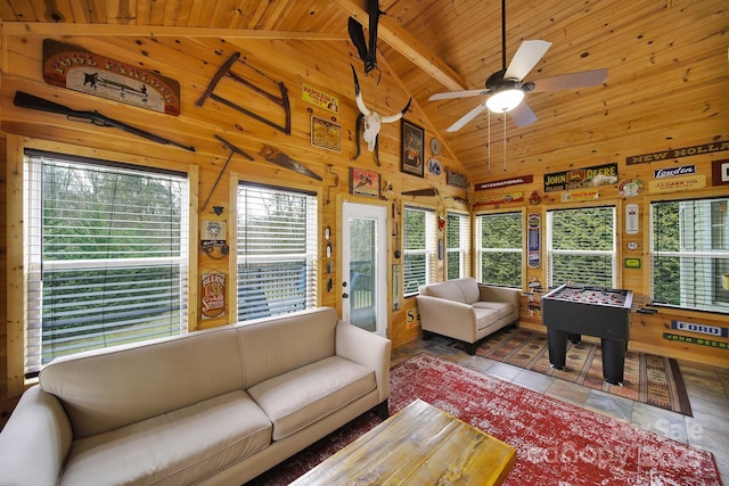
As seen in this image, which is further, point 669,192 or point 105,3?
point 669,192

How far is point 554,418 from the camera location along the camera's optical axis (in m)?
2.35

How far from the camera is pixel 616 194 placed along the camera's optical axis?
13.2ft

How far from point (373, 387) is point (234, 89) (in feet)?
9.61

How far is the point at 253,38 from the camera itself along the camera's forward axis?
2537 millimetres

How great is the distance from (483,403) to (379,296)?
5.68 ft

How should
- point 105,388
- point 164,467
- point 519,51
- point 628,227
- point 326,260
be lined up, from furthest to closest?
point 628,227, point 326,260, point 519,51, point 105,388, point 164,467

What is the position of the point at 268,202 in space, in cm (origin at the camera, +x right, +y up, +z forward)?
(-98, 42, 279)

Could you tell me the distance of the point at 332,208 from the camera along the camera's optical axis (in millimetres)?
3246

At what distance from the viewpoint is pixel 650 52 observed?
289 centimetres

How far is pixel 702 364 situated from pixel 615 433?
96.1 inches

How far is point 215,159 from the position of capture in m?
2.42

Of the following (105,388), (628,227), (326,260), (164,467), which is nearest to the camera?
(164,467)

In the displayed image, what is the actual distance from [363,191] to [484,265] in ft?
10.6

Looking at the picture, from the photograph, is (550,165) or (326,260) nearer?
(326,260)

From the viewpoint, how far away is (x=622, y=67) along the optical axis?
121 inches

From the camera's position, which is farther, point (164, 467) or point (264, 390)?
point (264, 390)

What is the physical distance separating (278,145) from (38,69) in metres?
1.60

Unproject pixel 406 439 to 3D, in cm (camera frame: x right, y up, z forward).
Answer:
(23, -108, 151)

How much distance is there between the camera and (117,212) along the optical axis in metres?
2.02

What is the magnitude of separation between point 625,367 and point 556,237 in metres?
2.07

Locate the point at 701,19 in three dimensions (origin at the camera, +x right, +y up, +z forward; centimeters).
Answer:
(316, 210, 257)

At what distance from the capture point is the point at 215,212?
2406mm
